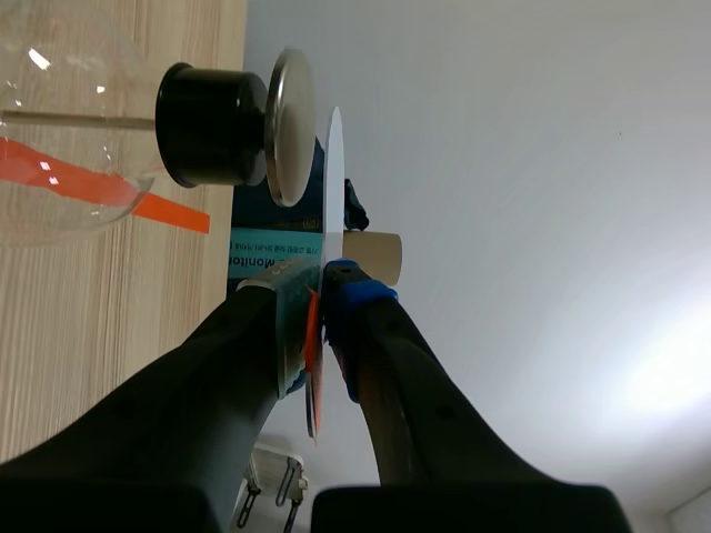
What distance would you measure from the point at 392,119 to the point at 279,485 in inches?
76.40

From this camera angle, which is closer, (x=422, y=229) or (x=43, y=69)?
(x=43, y=69)

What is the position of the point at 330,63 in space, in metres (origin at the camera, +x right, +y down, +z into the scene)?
(-0.071, -0.444, 0.956)

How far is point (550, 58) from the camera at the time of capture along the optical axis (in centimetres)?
91.1

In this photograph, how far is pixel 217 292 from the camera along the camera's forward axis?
0.479 meters

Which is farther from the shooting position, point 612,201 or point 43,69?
point 612,201

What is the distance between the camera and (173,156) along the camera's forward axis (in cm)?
13.1

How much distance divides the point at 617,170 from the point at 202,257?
992 millimetres

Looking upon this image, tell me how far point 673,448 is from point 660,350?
2.186ft

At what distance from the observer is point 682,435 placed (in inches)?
65.20

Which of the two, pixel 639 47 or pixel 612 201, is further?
pixel 612 201

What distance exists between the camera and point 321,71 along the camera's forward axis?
965 mm

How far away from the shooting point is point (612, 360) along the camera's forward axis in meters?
1.418

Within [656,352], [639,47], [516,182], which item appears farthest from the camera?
[656,352]

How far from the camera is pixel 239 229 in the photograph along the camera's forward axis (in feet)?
1.882

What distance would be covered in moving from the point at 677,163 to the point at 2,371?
48.86 inches

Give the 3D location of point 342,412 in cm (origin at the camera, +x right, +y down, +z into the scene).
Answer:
(-8.2, 61.7, 180.5)

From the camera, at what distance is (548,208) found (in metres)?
1.098

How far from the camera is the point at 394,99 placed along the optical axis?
98.4cm

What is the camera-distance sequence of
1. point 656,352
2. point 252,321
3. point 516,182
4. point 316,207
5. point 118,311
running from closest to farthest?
point 252,321 < point 118,311 < point 316,207 < point 516,182 < point 656,352

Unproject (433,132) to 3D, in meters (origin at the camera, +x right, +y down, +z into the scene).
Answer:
(0.167, -0.309, 1.019)

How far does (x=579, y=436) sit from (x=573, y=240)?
1.023m

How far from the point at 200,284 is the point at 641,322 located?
132.8 centimetres
